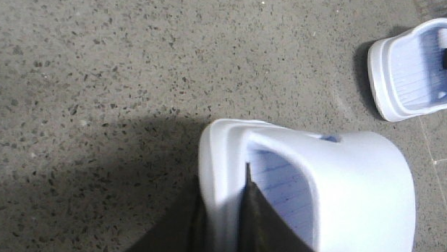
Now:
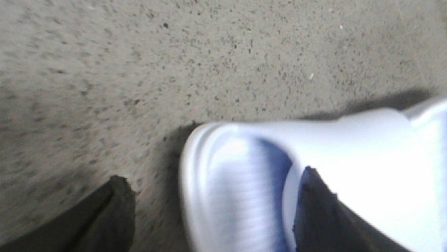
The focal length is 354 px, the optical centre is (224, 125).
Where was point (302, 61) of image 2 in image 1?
[307, 22]
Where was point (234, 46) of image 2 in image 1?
[261, 10]
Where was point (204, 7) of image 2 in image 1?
out of view
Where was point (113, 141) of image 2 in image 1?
[191, 79]
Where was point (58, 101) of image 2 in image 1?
[156, 50]
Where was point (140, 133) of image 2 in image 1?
[206, 74]
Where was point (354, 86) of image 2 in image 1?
[344, 42]
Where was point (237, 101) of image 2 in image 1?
[265, 52]
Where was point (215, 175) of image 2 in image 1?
moved
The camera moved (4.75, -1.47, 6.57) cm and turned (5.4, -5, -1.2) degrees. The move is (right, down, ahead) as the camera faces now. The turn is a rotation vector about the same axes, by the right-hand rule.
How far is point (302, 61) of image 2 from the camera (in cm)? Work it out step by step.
Same point in image 1: (307, 22)
Lens distortion: small
Without the rotation = (307, 22) rotated by (-5.4, 5, 1.2) degrees = (340, 57)
Shift in x = 340 - 302 = 38 px
Pixels from centre = 340 - 224 = 116 px
Depth = (focal length * move right - pixels from centre * move ahead) / shift = (354 * 4.75 - 116 * 6.57) / 38 = (1681.5 - 762.12) / 38 = 919.38 / 38 = 24.2 cm
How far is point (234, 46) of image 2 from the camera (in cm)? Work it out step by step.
Same point in image 1: (261, 10)
Lens distortion: small
Without the rotation = (261, 10) rotated by (-5.4, 5, 1.2) degrees = (293, 46)
Shift in x = 293 - 234 = 59 px
Pixels from centre = 293 - 224 = 69 px
Depth = (focal length * move right - pixels from centre * move ahead) / shift = (354 * 4.75 - 69 * 6.57) / 59 = (1681.5 - 453.33) / 59 = 1228.17 / 59 = 20.8 cm
